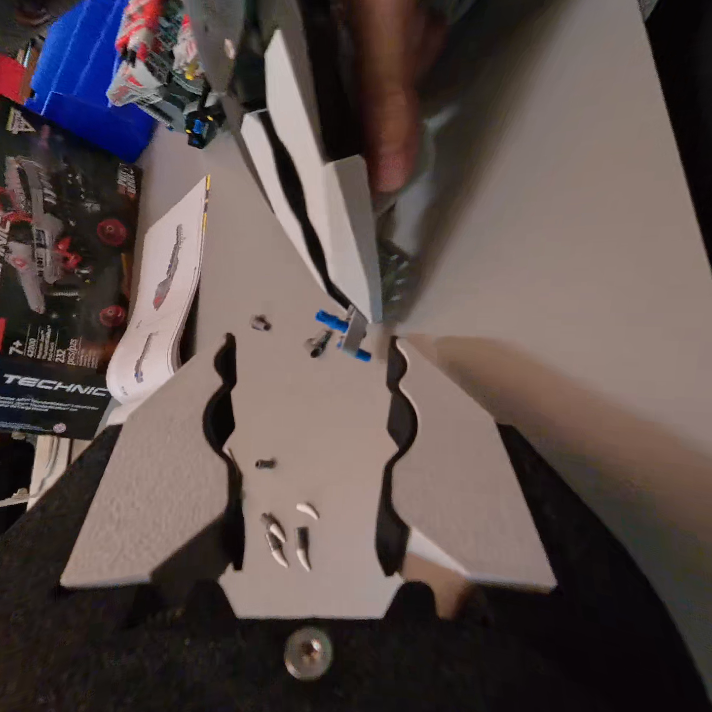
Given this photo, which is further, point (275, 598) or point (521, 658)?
point (275, 598)

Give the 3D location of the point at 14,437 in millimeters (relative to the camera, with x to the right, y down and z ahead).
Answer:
(-1315, 314, 1358)

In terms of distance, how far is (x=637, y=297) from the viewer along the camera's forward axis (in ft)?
0.433

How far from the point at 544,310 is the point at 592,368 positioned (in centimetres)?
2.5

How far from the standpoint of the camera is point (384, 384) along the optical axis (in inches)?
7.16

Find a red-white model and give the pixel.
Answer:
(156,45)

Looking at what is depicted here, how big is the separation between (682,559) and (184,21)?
0.337 m

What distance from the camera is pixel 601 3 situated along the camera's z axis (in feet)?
0.530

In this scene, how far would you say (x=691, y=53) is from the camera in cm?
14.8

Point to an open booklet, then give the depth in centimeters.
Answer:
(167, 286), 35.2 centimeters

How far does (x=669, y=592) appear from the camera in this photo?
4.36 inches

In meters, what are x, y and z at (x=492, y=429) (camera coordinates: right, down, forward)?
(0.031, 0.017, 0.095)

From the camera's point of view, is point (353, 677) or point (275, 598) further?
point (275, 598)

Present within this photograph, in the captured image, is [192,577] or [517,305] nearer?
[192,577]

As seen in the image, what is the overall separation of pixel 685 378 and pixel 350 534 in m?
0.131

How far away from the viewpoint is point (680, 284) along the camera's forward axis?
0.415 ft

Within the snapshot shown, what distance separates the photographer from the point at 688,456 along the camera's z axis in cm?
11.6

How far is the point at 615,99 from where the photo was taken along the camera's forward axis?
150mm

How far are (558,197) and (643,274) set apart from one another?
0.135ft
